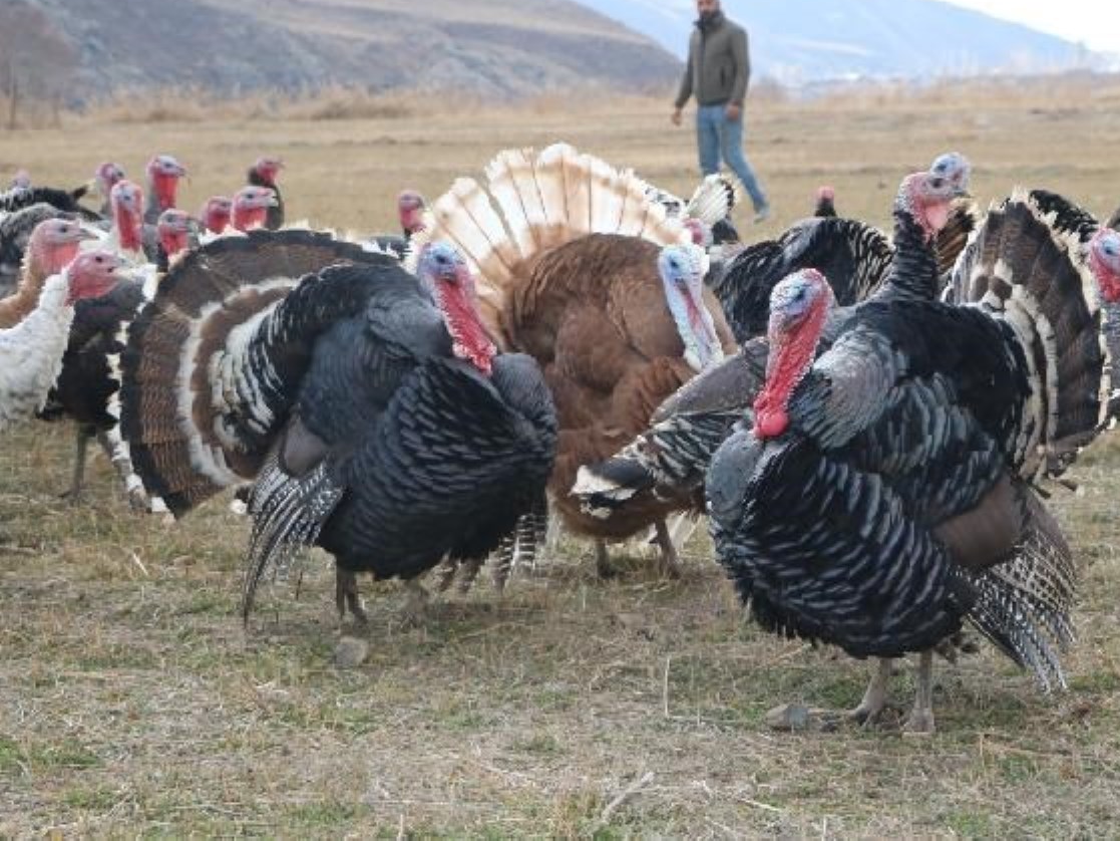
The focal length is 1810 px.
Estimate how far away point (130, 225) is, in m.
8.266
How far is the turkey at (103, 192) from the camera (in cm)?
1128.1
